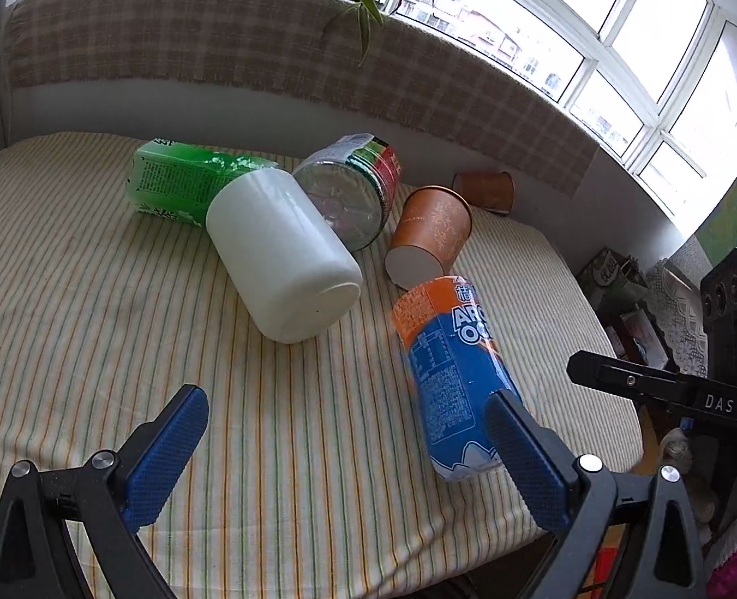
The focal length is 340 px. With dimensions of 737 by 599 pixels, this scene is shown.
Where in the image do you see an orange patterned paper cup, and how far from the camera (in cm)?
[430, 234], 26.2 cm

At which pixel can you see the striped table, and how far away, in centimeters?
(69,304), 15.6 centimeters

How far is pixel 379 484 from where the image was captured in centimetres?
18.0

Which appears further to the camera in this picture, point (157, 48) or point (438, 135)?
point (438, 135)

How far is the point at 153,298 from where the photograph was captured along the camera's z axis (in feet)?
0.626

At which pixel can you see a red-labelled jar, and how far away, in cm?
(353, 190), 23.3 cm

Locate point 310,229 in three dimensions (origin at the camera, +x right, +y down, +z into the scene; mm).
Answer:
(-33, -40, 188)

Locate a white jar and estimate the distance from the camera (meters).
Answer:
(282,255), 0.175 meters

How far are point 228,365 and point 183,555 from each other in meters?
0.118

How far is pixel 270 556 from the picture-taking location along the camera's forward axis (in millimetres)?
131

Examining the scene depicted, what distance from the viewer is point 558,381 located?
0.306 metres

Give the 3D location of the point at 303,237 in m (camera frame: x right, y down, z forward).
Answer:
(-0.036, -0.035, 0.182)

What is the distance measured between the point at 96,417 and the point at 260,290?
0.123 m

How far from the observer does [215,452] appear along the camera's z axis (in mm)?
154

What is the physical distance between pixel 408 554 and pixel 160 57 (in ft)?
1.640

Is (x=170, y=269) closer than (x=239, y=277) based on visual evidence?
No

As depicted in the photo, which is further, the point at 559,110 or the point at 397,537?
the point at 559,110

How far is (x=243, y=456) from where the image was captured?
15.9 cm

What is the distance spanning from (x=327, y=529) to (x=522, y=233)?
478 mm

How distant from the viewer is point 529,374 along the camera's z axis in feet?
0.960

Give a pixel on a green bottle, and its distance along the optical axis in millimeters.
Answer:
(183, 179), 202 millimeters

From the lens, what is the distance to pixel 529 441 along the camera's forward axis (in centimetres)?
7.8
